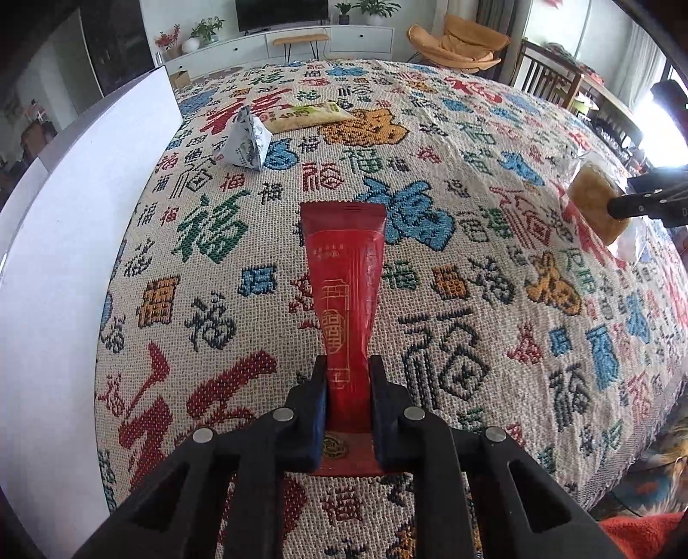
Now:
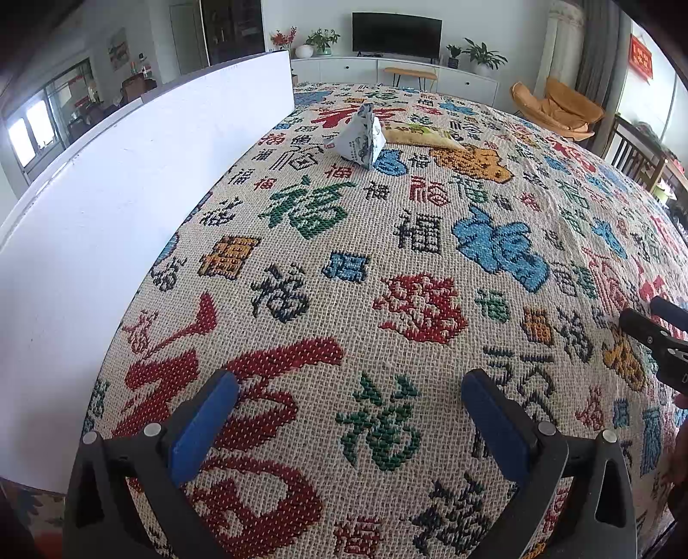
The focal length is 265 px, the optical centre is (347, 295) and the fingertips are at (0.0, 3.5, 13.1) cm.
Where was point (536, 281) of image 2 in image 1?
[442, 238]
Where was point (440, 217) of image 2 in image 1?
[335, 201]
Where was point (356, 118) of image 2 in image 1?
[237, 124]
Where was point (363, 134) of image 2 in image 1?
[247, 138]
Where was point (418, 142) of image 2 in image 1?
[305, 124]
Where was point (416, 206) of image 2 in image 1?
[310, 196]
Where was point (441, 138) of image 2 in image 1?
[328, 113]
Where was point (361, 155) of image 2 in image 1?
[249, 159]
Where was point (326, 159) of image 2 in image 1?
[219, 171]
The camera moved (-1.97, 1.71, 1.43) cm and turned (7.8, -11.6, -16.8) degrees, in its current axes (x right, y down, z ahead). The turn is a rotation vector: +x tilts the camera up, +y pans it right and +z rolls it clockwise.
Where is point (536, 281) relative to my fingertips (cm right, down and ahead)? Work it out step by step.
Same point in image 1: (442, 238)
Lens distortion: large, but it has little effect on this depth
Corrected for the turn = (442, 238) rotated by (-7.8, 11.6, 16.8) degrees = (515, 311)
Disparity in y = 311 − 281 = 30 px
Pixels from centre = 311 − 295 = 16 px
Depth = (focal length × move down − pixels from centre × move ahead) ÷ disparity = (265 × 1.71 − 16 × 1.43) ÷ 30 = (453.15 − 22.88) ÷ 30 = 430.27 ÷ 30 = 14.3 cm
Right of the camera ≈ 12.5 cm
Down from the camera ≈ -1.0 cm
Offset = (right, down, depth) − fingertips = (12.5, -1.0, 14.3) − (0.0, 3.5, 13.1) = (12.5, -4.5, 1.2) cm
Would the fingertips close on that exact spot? no
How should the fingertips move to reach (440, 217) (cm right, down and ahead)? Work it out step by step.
Same point in image 1: (335, 201)
Lens distortion: too large to triangulate
Depth ≈ 17.0 cm
Right of the camera ≈ 6.4 cm
Down from the camera ≈ -5.4 cm
Offset = (right, down, depth) − fingertips = (6.4, -5.4, 17.0) − (0.0, 3.5, 13.1) = (6.4, -8.9, 3.9) cm
Would the fingertips close on that exact spot? no
